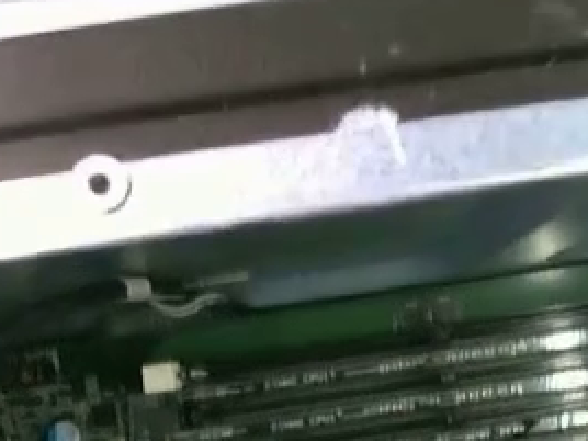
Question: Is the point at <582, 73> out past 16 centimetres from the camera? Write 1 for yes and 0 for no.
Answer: 0

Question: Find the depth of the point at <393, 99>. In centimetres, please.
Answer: 7.6 centimetres

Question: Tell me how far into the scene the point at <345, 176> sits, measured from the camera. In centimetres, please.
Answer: 7.5 centimetres

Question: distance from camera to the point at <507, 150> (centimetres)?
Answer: 7.6 centimetres

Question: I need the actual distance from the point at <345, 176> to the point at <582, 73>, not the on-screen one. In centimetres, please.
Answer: 2.2 centimetres

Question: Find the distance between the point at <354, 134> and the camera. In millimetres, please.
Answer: 75 millimetres

